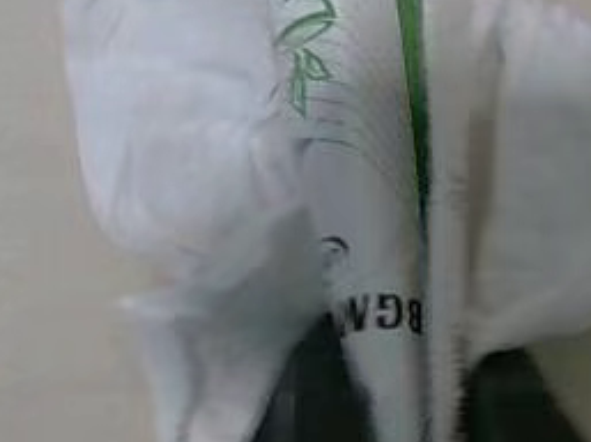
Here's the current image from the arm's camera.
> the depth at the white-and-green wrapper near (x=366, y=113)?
about 0.095 m
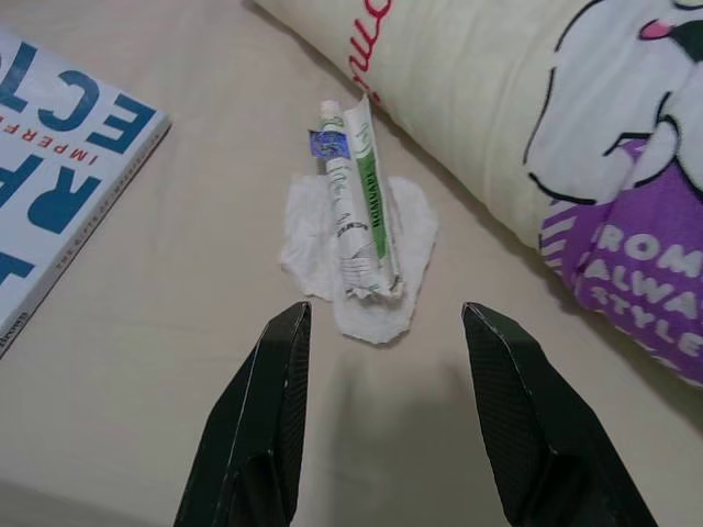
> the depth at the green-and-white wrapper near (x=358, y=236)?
about 0.222 m
